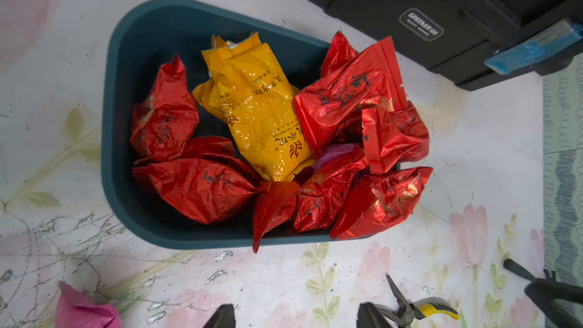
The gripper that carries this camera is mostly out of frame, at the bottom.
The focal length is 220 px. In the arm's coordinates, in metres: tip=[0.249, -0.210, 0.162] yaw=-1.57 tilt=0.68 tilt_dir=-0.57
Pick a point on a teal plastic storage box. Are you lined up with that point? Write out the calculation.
Teal plastic storage box: pixel (169, 26)
Where the gripper would land if it went straight down: (239, 255)
Offset right in the picture ≈ -0.064 m
Offset up in the picture ≈ 0.166 m
Picture right, in the arm's axes = (cos(yaw), sin(yaw)) = (cos(-1.57), sin(-1.57)) = (0.001, -1.000)
Picture up, in the arm's axes = (-sin(yaw), cos(yaw)) = (1.000, 0.001)
Move = offset right × picture right + offset up × picture up = -0.064 × (0.001, -1.000) + 0.166 × (1.000, 0.001) = (0.166, 0.064) m
New position = tip + move = (0.249, -0.210) + (0.166, 0.064) = (0.415, -0.146) m
Distance to move = √(0.166² + 0.064²) = 0.178 m
Lined up (within 0.02 m)? 0.178 ≥ 0.02, so no
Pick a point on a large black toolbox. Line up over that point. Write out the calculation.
Large black toolbox: pixel (447, 31)
Where the gripper would land if it went straight down: (239, 255)
Offset right in the picture ≈ 0.228 m
Offset up in the picture ≈ 0.244 m
Picture right, in the arm's axes = (cos(yaw), sin(yaw)) = (cos(-1.57), sin(-1.57)) = (0.001, -1.000)
Picture up, in the arm's axes = (-sin(yaw), cos(yaw)) = (1.000, 0.001)
Move = offset right × picture right + offset up × picture up = 0.228 × (0.001, -1.000) + 0.244 × (1.000, 0.001) = (0.244, -0.228) m
New position = tip + move = (0.249, -0.210) + (0.244, -0.228) = (0.493, -0.438) m
Distance to move = √(0.244² + (-0.228)²) = 0.334 m
Lined up before moving (within 0.02 m)? 0.334 ≥ 0.02, so no
